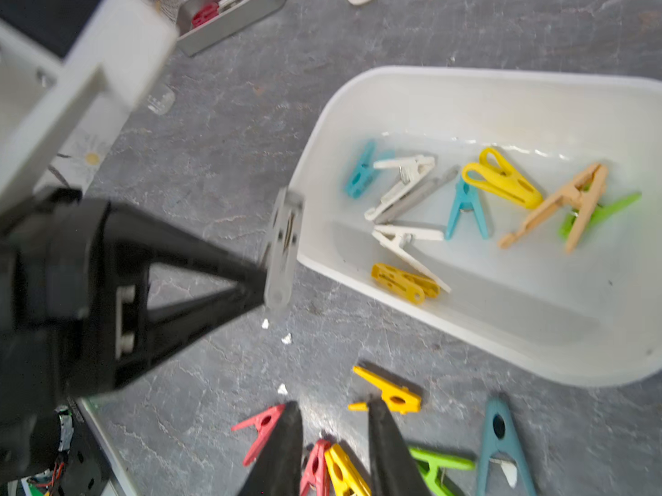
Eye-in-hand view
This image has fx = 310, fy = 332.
If you pan a magnifier upward starting at the photo's bottom edge, which of the yellow pin at (402, 400) or the peach clothespin at (581, 200) does it pass over first?
The yellow pin
Is the peach clothespin at (581, 200) closer to the image's left edge than to its right edge?
No
Rotating the picture 90 degrees counterclockwise, which would sit farther left, the yellow pin at (402, 400) or the peach clothespin at (581, 200)?
The peach clothespin
Which side of the peach clothespin at (581, 200), right or left in the image, would need padding to protect it from a sideways knock against the yellow pin at (402, 400)?
Left
